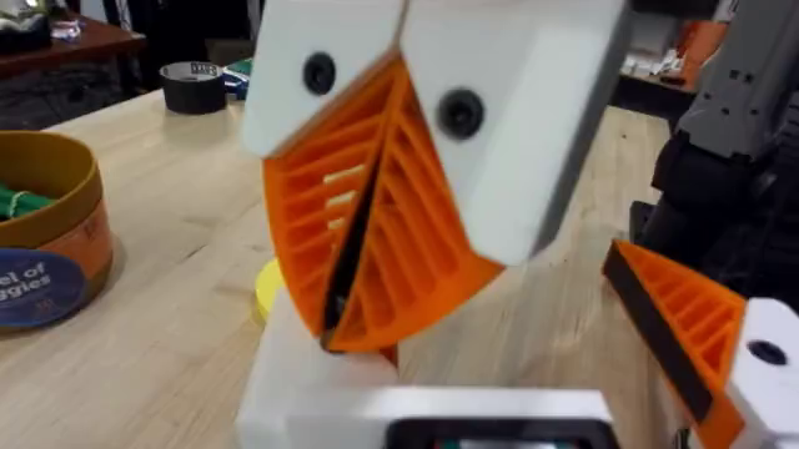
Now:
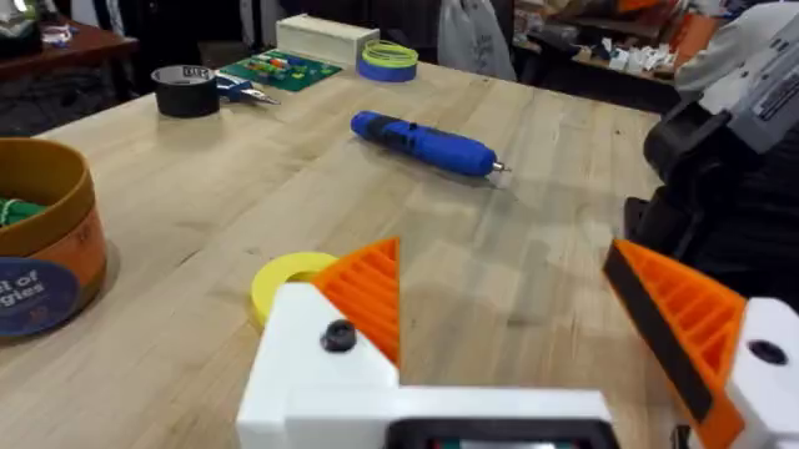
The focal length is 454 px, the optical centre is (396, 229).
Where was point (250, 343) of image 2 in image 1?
[254, 339]
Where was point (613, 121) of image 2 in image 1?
[620, 126]
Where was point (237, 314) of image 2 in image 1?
[241, 310]
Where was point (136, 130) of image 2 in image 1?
[144, 125]
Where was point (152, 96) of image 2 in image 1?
[160, 92]
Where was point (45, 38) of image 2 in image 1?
[54, 32]
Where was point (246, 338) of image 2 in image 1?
[250, 334]
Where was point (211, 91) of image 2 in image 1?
[219, 88]
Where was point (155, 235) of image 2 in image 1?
[161, 229]
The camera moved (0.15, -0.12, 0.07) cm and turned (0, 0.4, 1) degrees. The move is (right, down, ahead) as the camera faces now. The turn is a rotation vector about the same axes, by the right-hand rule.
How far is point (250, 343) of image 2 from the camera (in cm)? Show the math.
Match in image 1: (254, 339)
Lens distortion: small
With the camera's turn undone = (254, 339) rotated by (0, -0.4, -1) degrees = (252, 342)
Parallax in x = 252 − 250 = 2 px, too small to triangulate
Estimated depth ≈ 34.2 cm
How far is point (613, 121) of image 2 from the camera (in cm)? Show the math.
Match in image 1: (620, 126)
Lens distortion: small
With the camera's turn undone = (620, 126) rotated by (0, -0.4, -1) degrees = (614, 122)
Parallax in x = 614 − 613 = 1 px, too small to triangulate
Estimated depth ≈ 81.7 cm
